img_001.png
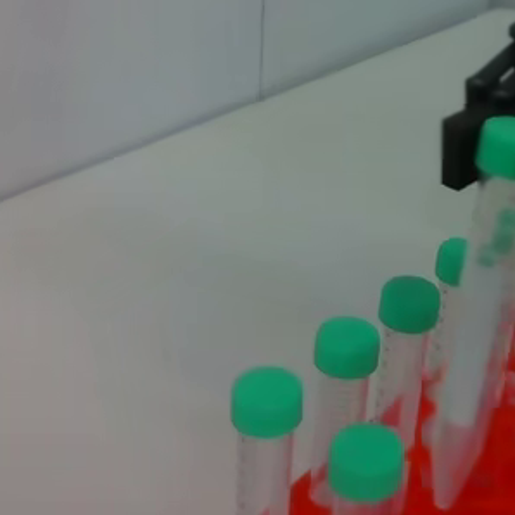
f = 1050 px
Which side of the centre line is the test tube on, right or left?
right

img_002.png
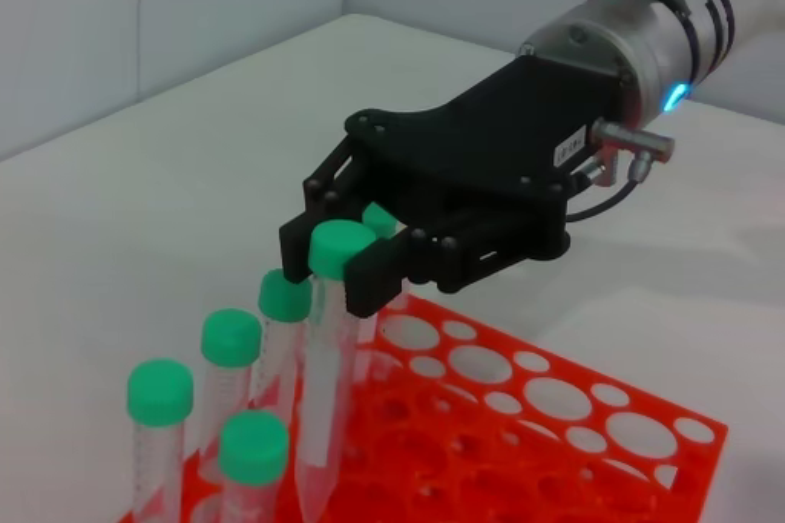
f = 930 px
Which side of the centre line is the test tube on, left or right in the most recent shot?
left

